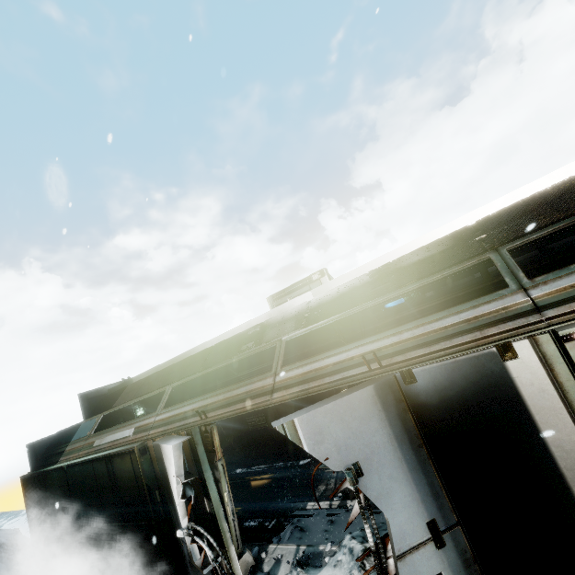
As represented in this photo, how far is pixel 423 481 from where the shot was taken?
10.4ft

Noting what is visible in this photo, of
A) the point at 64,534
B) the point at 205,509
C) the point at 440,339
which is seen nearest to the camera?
the point at 440,339

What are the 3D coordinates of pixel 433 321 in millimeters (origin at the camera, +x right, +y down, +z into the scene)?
(1826, 433, 3687)

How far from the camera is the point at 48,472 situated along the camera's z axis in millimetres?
8428

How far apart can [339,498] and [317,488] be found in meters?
1.07

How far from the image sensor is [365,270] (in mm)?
6632

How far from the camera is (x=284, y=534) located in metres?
6.65

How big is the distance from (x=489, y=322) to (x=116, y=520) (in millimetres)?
8418

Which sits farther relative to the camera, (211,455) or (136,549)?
(136,549)

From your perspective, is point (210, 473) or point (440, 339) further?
point (210, 473)

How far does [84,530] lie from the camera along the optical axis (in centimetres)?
740

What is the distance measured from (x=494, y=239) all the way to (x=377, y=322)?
612 cm

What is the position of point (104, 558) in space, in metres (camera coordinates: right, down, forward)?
(-4.30, 6.38, 6.91)

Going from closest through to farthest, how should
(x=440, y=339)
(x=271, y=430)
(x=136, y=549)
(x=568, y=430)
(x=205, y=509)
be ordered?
1. (x=568, y=430)
2. (x=440, y=339)
3. (x=205, y=509)
4. (x=136, y=549)
5. (x=271, y=430)

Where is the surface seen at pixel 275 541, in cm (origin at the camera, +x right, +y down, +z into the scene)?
(-27, 558, 647)

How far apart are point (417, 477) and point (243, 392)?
3003 mm

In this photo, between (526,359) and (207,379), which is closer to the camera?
(526,359)

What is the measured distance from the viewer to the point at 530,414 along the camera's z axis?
2.84 m

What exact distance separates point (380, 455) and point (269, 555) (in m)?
4.19

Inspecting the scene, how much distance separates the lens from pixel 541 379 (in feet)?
9.16

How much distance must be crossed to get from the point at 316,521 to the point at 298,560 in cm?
219

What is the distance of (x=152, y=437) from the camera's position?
619 centimetres

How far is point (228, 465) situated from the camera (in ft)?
43.2
